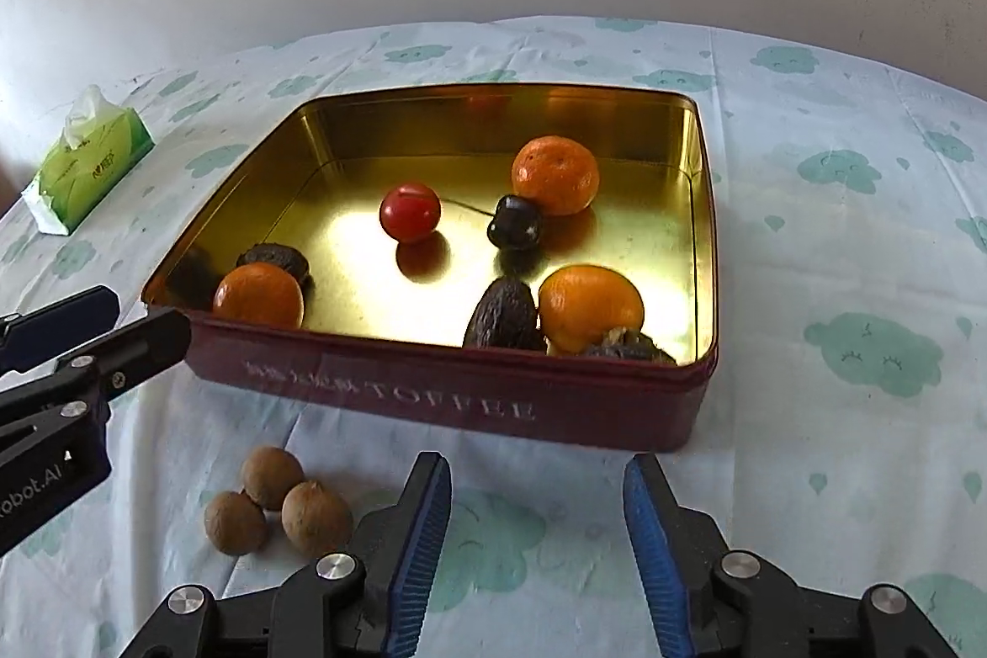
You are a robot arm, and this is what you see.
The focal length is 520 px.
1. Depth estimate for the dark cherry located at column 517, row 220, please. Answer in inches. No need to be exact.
9 inches
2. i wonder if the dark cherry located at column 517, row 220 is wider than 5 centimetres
no
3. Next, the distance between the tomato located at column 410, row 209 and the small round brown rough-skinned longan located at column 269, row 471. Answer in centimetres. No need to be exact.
14 centimetres
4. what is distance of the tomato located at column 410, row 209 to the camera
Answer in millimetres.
236 millimetres
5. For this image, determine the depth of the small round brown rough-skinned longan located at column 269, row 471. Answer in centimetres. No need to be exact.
16 centimetres
